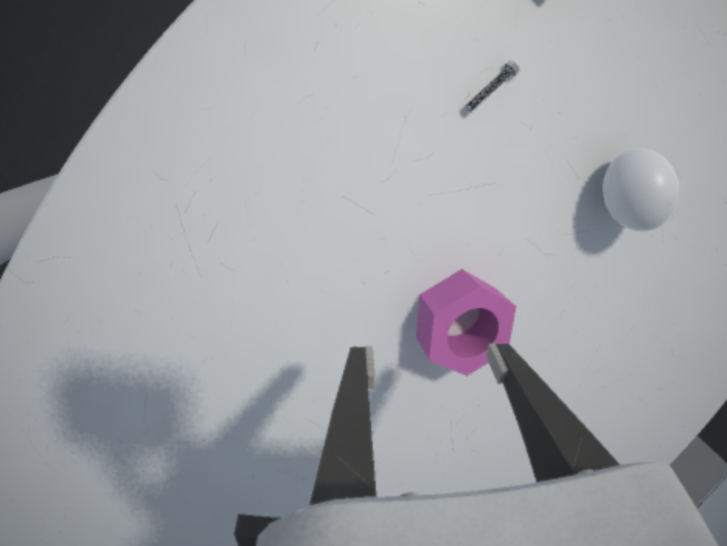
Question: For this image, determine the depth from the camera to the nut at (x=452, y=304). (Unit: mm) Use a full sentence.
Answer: The estimated depth of the nut at (x=452, y=304) from the camera is 169mm.

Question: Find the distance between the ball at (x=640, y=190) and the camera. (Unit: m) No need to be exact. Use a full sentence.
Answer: The ball at (x=640, y=190) has a depth from the camera of 0.15m.

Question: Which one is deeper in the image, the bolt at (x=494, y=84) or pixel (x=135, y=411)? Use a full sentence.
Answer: Of pixel (x=135, y=411) and the bolt at (x=494, y=84), the one farther from the camera is pixel (x=135, y=411).

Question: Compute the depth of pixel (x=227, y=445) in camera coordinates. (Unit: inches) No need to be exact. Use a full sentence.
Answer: Pixel (x=227, y=445) lies at roughly 8in from the camera.

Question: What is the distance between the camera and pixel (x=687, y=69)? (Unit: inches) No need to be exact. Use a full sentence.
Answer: The z-distance from the camera to pixel (x=687, y=69) is 7in.

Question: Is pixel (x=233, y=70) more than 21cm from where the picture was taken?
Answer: No.

